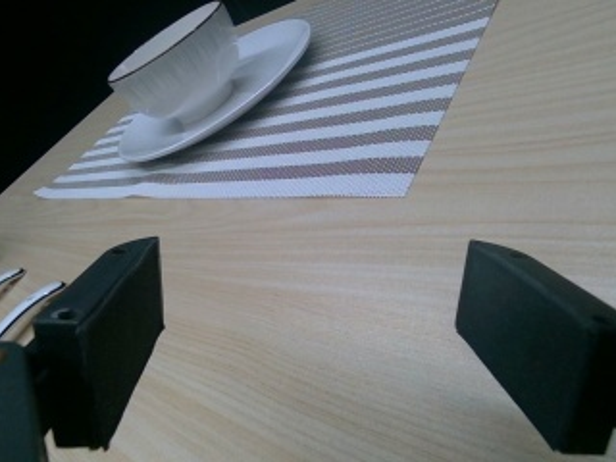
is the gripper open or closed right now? it's open
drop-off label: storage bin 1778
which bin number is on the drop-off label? bin 1778
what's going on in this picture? a robot gripper is over a light wood table, with white dishware on a striped mat and some shiny curved things off to the left.
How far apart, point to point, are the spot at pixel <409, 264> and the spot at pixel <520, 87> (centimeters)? Roughly 10.5 cm.
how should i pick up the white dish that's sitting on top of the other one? grip it gently and lift it straight up so it doesn't chip or knock the dish under it.
